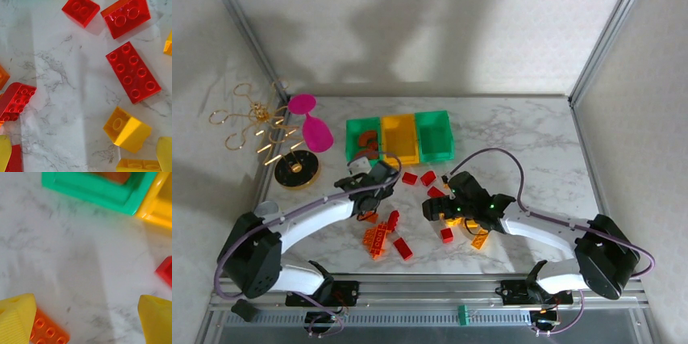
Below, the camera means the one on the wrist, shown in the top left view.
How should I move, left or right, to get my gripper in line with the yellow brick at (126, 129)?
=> My answer: right.
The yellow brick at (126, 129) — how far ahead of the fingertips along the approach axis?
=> Close to 0.041 m.
